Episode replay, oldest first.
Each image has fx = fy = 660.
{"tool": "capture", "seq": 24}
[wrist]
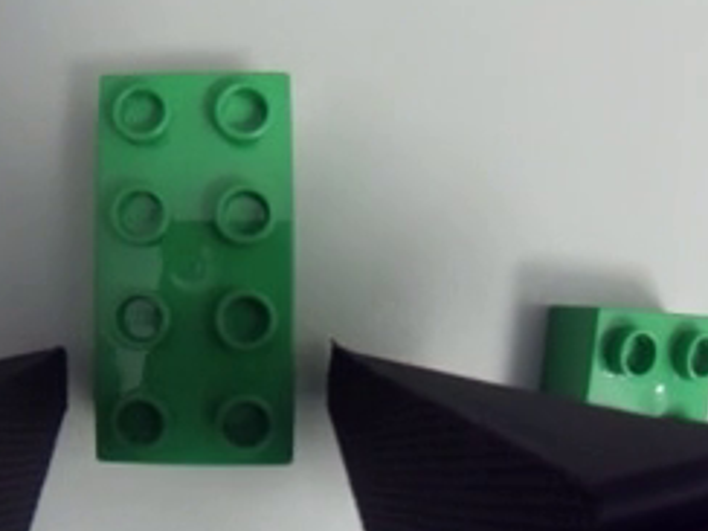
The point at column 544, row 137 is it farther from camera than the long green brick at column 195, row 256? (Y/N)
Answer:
Y
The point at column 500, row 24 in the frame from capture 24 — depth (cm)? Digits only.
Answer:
13.1
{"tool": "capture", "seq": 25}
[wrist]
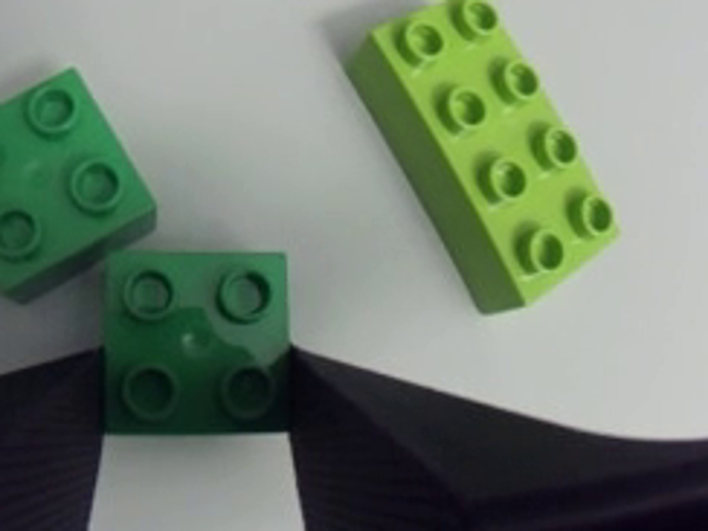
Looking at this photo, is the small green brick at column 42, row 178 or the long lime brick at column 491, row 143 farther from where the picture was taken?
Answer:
long lime brick
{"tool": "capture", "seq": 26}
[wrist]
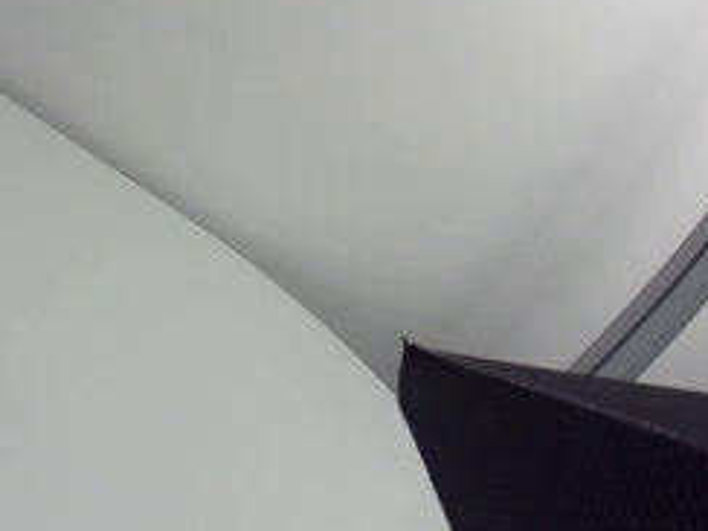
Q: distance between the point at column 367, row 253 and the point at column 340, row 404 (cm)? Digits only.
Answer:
24.2
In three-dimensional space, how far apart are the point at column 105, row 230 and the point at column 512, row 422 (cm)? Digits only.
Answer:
58.2
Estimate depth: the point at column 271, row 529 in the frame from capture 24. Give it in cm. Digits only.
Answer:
11.9
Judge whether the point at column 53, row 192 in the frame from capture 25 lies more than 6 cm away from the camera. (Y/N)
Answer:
Y
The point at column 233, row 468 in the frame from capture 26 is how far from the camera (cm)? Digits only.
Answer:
47.6
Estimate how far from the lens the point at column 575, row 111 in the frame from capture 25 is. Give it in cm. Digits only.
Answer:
16.3
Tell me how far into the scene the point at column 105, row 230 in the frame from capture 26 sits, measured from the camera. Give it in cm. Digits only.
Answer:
60.6
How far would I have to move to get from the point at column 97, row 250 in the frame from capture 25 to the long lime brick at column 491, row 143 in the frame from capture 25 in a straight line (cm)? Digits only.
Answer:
7.9
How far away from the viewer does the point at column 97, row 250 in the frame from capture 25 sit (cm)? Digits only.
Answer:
11.1
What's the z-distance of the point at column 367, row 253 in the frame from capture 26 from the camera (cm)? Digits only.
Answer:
86.5
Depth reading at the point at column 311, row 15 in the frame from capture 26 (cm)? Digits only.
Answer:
69.8
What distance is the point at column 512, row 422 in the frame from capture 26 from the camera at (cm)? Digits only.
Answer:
9.0
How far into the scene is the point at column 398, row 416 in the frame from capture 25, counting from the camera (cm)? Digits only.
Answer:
7.2
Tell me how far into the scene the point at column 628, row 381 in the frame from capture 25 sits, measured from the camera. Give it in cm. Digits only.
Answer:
15.6
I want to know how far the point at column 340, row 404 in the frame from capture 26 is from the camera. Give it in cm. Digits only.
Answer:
68.7
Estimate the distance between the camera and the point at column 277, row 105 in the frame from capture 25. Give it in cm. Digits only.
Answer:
13.8
